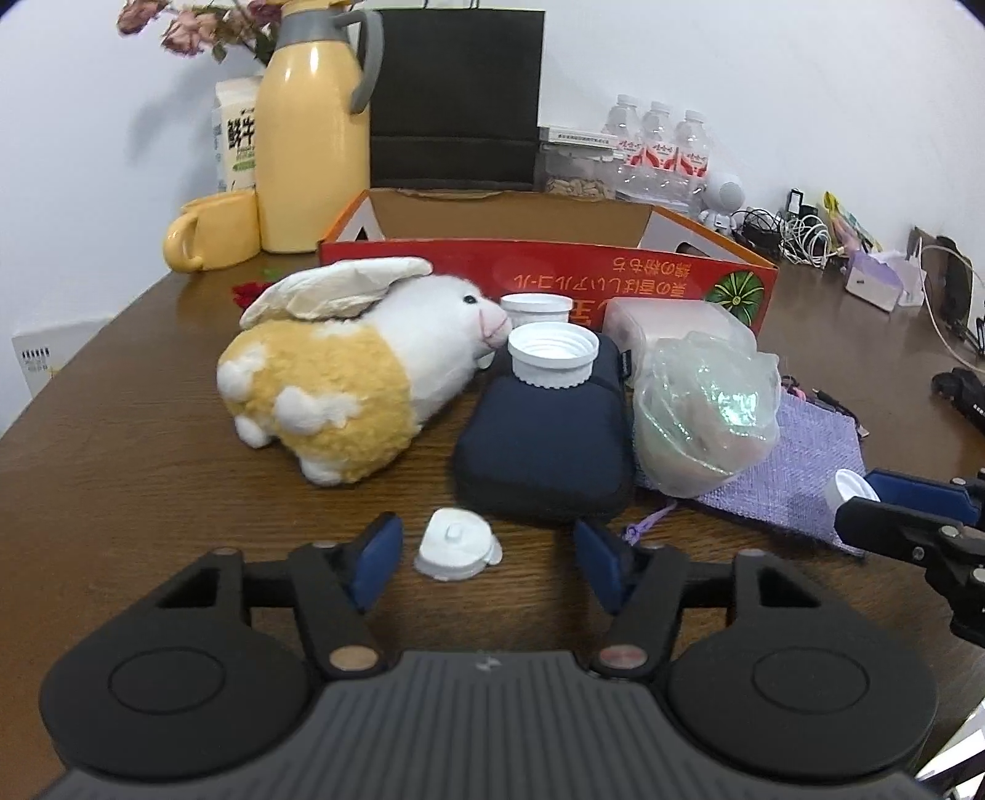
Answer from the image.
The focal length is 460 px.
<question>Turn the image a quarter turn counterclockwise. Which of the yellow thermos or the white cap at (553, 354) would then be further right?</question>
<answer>the white cap</answer>
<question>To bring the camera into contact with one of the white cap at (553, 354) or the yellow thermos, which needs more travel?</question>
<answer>the yellow thermos</answer>
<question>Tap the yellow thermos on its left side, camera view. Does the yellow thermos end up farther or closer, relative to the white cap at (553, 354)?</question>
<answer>closer</answer>
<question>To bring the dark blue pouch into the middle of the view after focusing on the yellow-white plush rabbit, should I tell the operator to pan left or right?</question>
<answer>right</answer>
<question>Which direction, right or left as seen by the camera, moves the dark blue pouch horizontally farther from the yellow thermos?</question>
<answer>right</answer>
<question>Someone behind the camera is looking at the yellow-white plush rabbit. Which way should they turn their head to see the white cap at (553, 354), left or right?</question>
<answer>right</answer>
